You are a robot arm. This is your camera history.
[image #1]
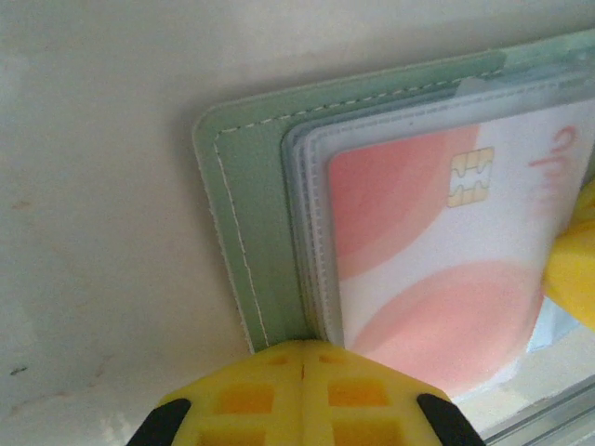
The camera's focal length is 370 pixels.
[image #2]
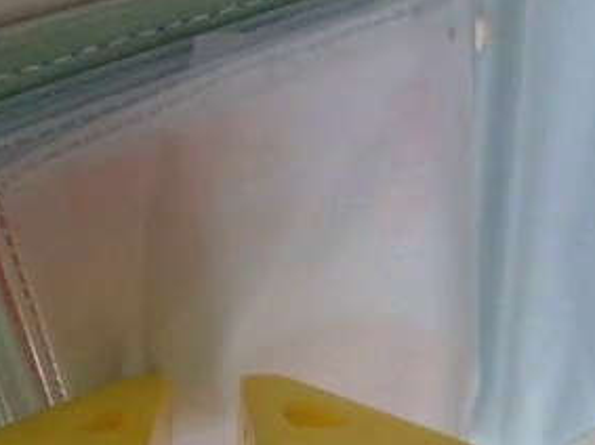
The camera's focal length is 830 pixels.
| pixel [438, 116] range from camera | 98 mm |
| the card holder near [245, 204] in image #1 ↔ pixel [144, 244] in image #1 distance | 20 mm |
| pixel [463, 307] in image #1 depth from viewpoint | 92 mm |
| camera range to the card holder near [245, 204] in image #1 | 67 mm |
